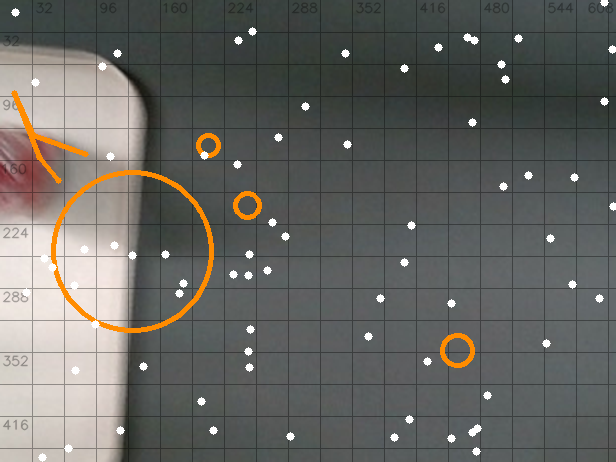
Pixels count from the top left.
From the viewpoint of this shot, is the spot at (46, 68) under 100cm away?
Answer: Yes
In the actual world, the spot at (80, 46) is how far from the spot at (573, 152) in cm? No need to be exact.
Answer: 31
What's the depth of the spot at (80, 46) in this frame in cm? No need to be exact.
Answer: 47
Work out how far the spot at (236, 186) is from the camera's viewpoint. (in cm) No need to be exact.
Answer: 48
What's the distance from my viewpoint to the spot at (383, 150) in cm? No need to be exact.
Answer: 48
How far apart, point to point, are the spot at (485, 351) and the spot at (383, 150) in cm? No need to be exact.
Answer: 14
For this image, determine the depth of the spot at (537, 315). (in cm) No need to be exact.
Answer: 48
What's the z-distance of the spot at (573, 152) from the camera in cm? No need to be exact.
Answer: 48
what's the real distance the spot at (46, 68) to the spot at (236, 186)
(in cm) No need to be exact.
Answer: 13
